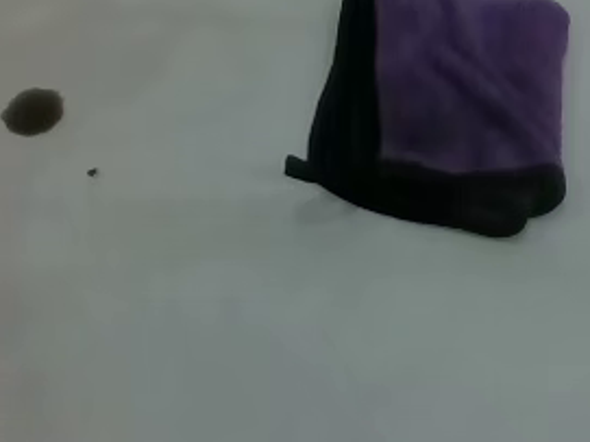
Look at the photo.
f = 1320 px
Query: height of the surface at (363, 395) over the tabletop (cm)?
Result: 0.0 cm
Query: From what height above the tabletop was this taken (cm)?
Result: 46.9 cm
